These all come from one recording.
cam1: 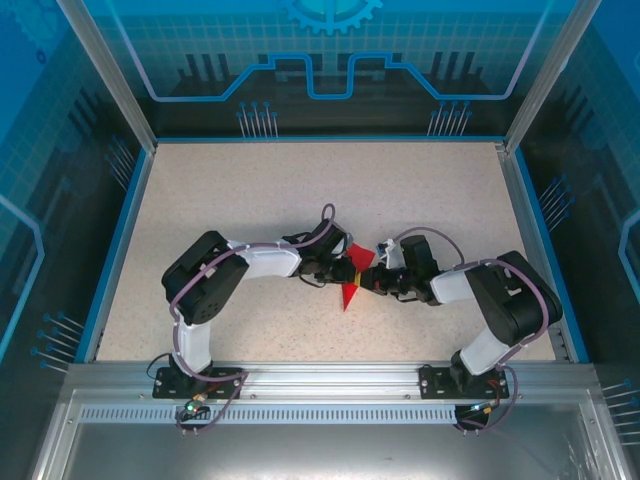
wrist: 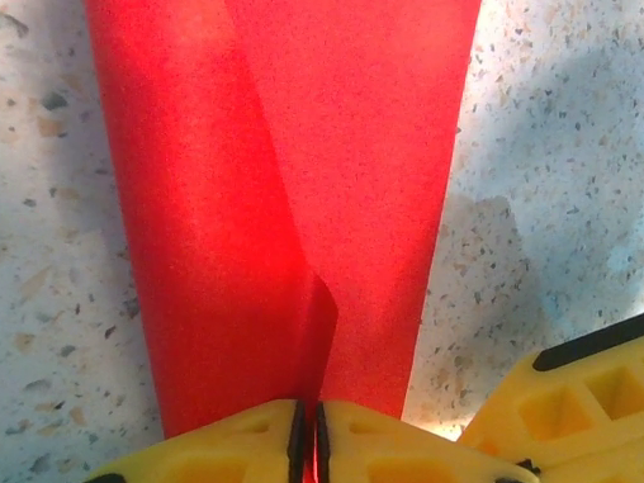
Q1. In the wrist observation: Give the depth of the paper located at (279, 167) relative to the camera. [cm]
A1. Close to 8.3 centimeters.

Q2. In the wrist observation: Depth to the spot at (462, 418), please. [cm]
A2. About 12.4 centimeters.

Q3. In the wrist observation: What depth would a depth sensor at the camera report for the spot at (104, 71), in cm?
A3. 6.6 centimeters.

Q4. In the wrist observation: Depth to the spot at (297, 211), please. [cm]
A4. 8.7 centimeters.

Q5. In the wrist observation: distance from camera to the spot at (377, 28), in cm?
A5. I'd estimate 8.9 centimeters.

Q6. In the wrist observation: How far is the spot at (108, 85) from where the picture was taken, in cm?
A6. The camera is 6.7 centimeters from the spot at (108, 85).

